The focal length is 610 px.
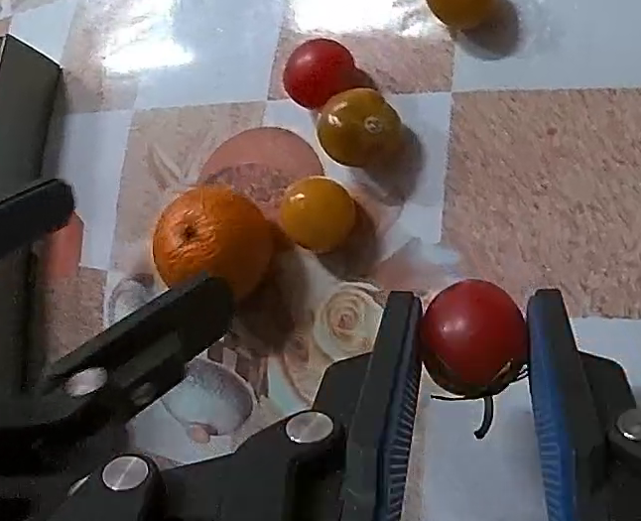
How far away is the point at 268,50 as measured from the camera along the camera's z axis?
20.7 cm

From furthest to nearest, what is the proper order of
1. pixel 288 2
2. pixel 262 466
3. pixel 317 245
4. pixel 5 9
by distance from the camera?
pixel 5 9 > pixel 288 2 > pixel 317 245 > pixel 262 466

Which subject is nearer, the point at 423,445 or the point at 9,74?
the point at 423,445

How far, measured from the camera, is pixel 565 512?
6.8 cm

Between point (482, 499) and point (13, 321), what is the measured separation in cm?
20.4

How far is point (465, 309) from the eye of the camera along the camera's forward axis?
115 millimetres

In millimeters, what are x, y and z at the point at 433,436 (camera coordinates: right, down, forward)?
(29, 50, 165)

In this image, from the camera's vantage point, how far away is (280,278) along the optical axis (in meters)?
0.193

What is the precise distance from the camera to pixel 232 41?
0.706ft

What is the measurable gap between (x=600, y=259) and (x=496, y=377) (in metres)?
0.057

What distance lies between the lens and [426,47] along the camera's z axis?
0.178m

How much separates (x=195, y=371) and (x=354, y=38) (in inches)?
4.88

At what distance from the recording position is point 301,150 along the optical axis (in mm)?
195

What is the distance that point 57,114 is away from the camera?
10.34 inches

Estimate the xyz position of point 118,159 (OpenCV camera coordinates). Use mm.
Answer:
(-83, -37, 237)

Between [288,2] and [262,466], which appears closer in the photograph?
[262,466]

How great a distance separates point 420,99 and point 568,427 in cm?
12.4
